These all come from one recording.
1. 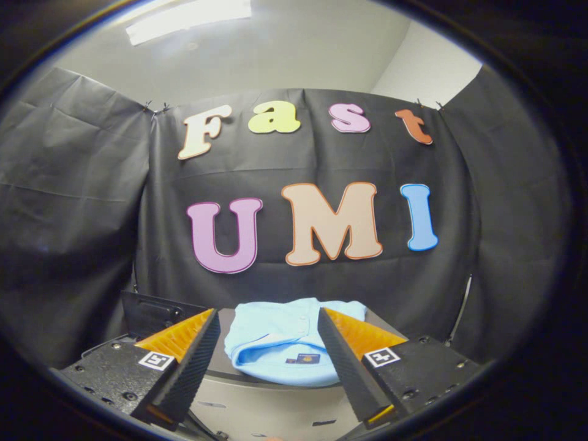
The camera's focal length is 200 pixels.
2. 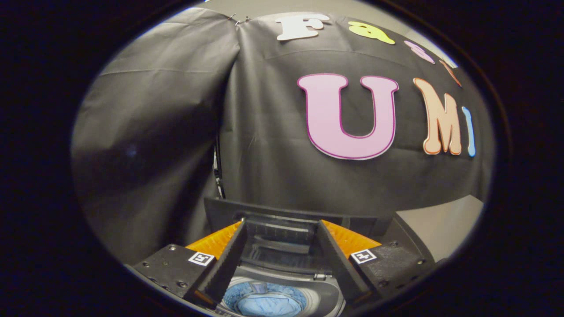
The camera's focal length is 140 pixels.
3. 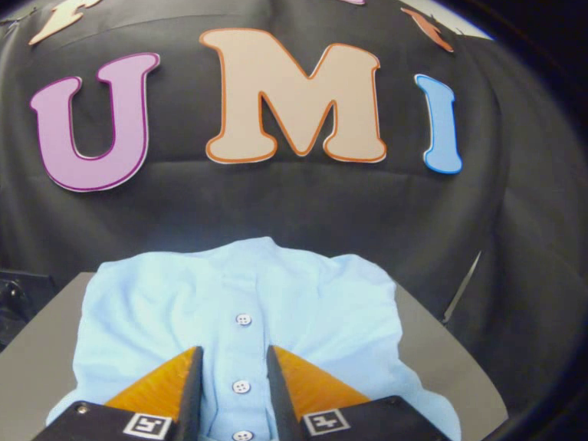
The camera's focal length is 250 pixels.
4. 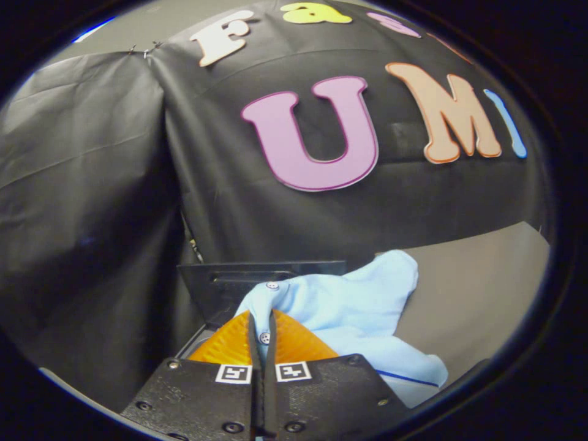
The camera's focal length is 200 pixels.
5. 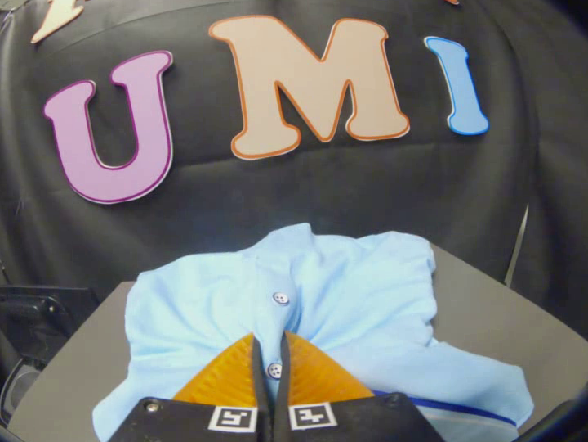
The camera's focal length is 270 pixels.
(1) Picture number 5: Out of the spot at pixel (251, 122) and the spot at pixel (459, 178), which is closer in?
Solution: The spot at pixel (251, 122).
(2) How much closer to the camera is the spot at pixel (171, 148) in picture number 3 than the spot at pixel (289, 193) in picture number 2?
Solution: 9.3cm.
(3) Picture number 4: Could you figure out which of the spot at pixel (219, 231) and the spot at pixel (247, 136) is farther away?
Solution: The spot at pixel (219, 231).
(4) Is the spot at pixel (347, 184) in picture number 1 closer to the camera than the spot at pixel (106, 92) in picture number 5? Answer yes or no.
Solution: No.
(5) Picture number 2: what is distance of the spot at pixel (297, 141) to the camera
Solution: 39.6cm.
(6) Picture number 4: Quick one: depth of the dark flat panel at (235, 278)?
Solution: 30.2cm.
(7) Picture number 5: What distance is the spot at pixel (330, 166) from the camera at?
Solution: 41.6cm.
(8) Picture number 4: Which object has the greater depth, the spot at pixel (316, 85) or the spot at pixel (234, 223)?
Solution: The spot at pixel (234, 223).
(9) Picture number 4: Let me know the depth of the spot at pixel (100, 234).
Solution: 24.7cm.
